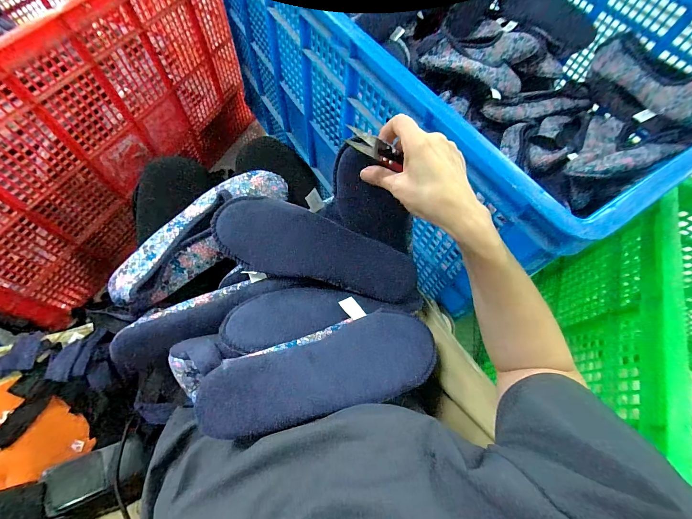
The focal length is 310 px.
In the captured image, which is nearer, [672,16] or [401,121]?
[401,121]

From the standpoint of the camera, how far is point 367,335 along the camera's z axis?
348mm

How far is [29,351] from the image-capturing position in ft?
1.349

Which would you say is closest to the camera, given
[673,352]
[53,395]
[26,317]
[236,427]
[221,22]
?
[236,427]

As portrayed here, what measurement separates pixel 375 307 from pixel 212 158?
0.959 meters

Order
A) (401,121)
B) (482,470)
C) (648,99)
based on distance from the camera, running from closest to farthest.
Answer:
(482,470) < (401,121) < (648,99)

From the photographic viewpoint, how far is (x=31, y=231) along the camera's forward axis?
26.17 inches

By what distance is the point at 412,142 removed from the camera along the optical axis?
0.286 metres

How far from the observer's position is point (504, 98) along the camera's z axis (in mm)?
769

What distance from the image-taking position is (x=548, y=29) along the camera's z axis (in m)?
0.806

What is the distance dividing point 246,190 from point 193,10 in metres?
0.735

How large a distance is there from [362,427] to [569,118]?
35.15 inches

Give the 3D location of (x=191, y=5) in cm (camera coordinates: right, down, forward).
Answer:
(-39.6, -65.4, 79.4)

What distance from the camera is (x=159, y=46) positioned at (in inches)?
29.78

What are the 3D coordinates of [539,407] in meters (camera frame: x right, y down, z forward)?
(0.154, 0.118, 0.246)

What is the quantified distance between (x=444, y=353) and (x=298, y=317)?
0.204m

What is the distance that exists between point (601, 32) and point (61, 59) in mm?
1194

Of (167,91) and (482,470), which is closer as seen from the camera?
(482,470)

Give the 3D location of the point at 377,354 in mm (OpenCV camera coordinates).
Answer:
(34, 104, 336)

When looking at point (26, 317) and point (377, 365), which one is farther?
point (26, 317)

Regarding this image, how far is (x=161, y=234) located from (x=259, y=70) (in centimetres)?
64.8

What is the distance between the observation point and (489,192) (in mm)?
345

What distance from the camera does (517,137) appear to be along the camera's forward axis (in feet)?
2.459
